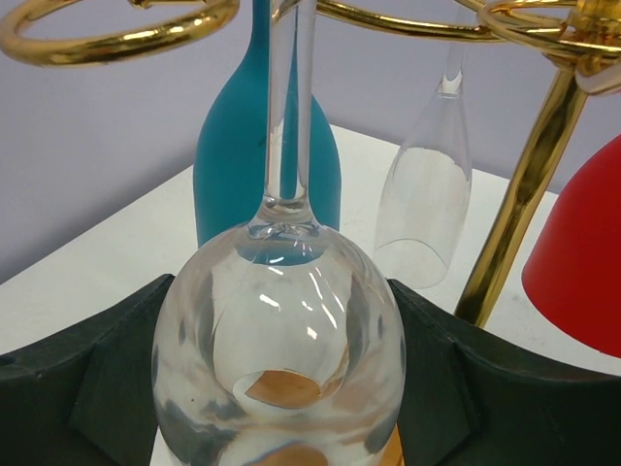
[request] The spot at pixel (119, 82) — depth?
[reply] roughly 49.1cm
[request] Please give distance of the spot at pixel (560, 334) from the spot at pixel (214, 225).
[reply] roughly 39.3cm
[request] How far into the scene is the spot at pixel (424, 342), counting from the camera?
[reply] roughly 10.3cm
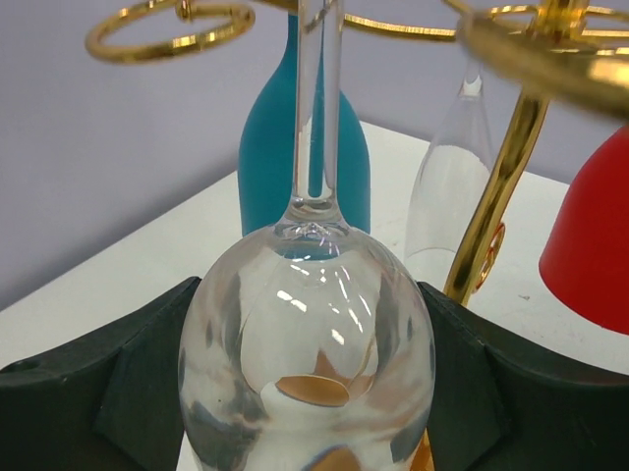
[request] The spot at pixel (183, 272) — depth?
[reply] roughly 49.9cm
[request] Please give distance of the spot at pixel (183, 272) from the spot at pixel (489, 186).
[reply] roughly 41.4cm
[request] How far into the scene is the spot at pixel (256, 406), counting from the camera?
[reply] roughly 8.8cm
